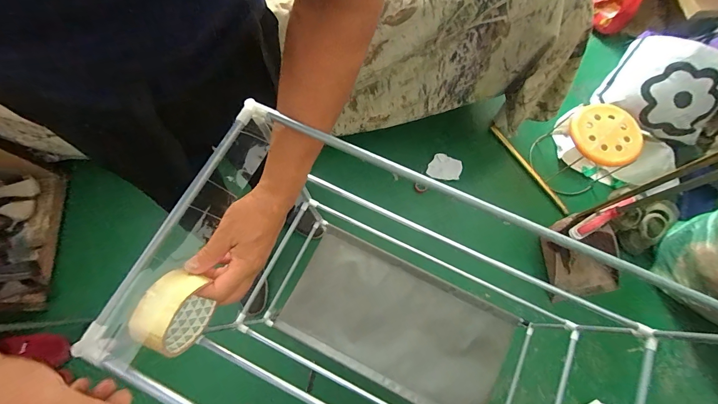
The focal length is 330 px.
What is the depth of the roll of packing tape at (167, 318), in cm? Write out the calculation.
Edges: (203, 276), (163, 355)
Real size ≈ 9.6 cm
Apparent size = √((203 - 163)² + (355 - 276)²) = 89 px
Distance from the camera = focal length · real size / apparent size = 330 · 9.6 / 89 = 35.6 cm
